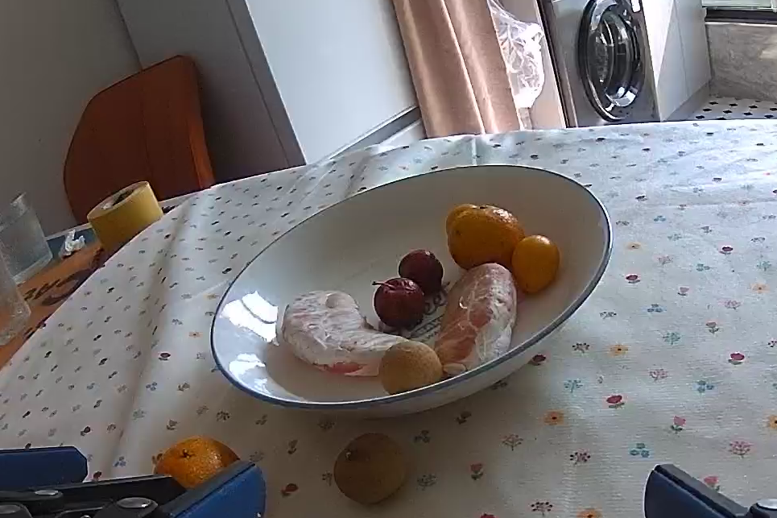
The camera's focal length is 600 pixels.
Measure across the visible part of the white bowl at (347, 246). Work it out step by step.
Physical span ≈ 19.6 cm
Opposite edges: (214, 356), (610, 233)
Span in the image = sqrt((610 - 214)^2 + (356 - 233)^2) = 415 px
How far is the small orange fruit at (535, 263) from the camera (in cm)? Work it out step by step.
Physical span ≈ 2.8 cm
Opposite edges: (535, 235), (535, 292)
Span in the image = 292 - 235 = 57 px
Distance = focal length * physical span / span in the image = 600 * 2.8 / 57 = 29.5 cm
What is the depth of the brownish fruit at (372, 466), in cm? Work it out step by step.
Physical span ≈ 2.8 cm
Opposite edges: (347, 497), (394, 441)
Span in the image = sqrt((394 - 347)^2 + (497 - 441)^2) = 73 px
Distance = focal length * physical span / span in the image = 600 * 2.8 / 73 = 23.0 cm
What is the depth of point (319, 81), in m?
1.063
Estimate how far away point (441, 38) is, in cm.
118.5
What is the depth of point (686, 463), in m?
0.203
